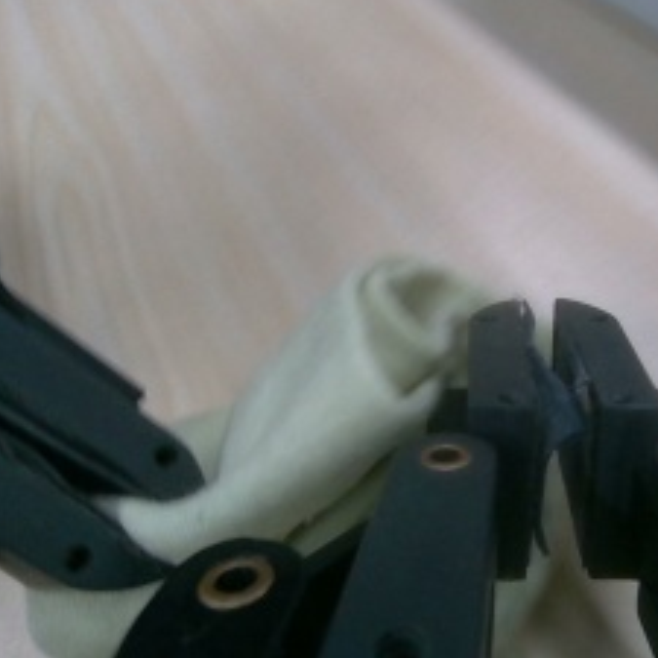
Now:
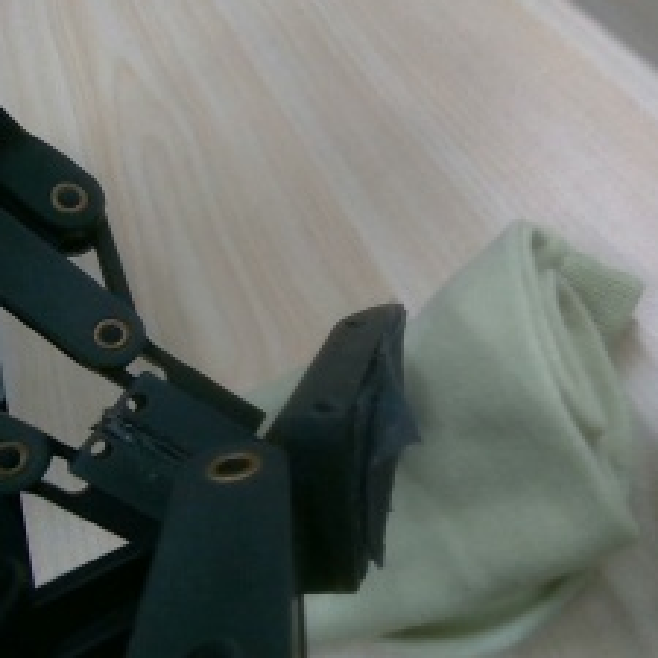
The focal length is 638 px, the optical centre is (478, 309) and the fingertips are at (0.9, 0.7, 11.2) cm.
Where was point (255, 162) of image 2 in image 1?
[176, 207]
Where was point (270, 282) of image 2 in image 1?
[182, 333]
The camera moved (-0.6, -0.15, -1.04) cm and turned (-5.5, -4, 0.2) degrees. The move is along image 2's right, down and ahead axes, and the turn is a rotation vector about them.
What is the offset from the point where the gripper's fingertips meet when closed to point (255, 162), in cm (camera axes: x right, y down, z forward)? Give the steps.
Match in image 1: (176, 207)
Lens distortion: small
Without the rotation = (176, 207) rotated by (5.5, 4, -0.2) degrees = (223, 148)
Disparity in x = 223 − 255 = -32 px
Pixels from centre = 223 − 478 = -255 px
Depth = (focal length × move right − pixels from centre × move ahead) ÷ disparity = (638 × (-0.6) − (-255) × (-1.04)) ÷ (-32) = (-382.8 − 265.2) ÷ (-32) = -648 ÷ (-32) = 20.2 cm
Right of the camera = (x − centre x) × depth ÷ focal length = (255 − 478) × 20.2 ÷ 638 = -7.1 cm
Down from the camera = (y − centre y) × depth ÷ focal length = (162 − 309) × 20.2 ÷ 638 = -4.7 cm
From the fingertips = (right, down, depth) − fingertips = (-7.1, -4.7, 20.2) − (0.9, 0.7, 11.2) = (-8.0, -5.4, 9.0) cm
Would the fingertips close on that exact spot? no
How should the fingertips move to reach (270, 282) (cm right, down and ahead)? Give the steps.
Match in image 1: (182, 333)
Lens distortion: small
Without the rotation = (182, 333) rotated by (5.5, 4, -0.2) degrees = (234, 273)
Disparity in x = 234 − 270 = -36 px
Pixels from centre = 234 − 478 = -244 px
Depth = (focal length × move right − pixels from centre × move ahead) ÷ disparity = (638 × (-0.6) − (-244) × (-1.04)) ÷ (-36) = (-382.8 − 253.76) ÷ (-36) = -636.56 ÷ (-36) = 17.7 cm
Right of the camera = (x − centre x) × depth ÷ focal length = (270 − 478) × 17.7 ÷ 638 = -5.8 cm
Down from the camera = (y − centre y) × depth ÷ focal length = (282 − 309) × 17.7 ÷ 638 = -0.7 cm
From the fingertips = (right, down, depth) − fingertips = (-5.8, -0.7, 17.7) − (0.9, 0.7, 11.2) = (-6.7, -1.4, 6.5) cm
Would the fingertips close on that exact spot? no
